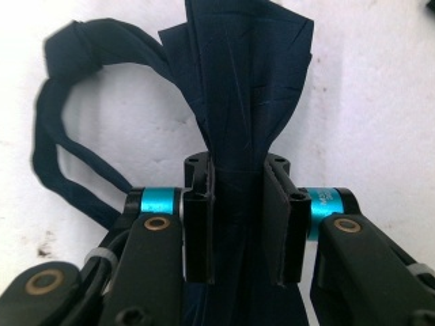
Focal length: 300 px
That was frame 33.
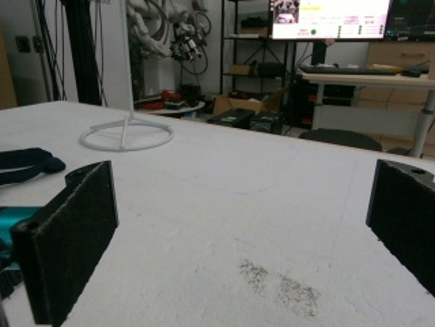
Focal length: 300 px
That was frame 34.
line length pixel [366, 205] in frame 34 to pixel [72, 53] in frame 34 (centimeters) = 143.7
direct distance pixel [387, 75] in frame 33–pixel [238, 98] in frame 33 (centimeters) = 7.3
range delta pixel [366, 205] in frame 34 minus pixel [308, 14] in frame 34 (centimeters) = -131.6
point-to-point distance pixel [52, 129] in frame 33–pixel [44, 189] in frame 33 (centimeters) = 3.2
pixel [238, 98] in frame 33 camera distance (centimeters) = 7.9
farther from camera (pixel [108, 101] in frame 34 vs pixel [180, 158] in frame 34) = pixel [108, 101] in frame 34
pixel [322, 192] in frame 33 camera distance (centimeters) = 8.1
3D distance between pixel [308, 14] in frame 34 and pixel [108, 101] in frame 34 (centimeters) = 134.6
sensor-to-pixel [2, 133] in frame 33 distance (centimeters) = 13.1
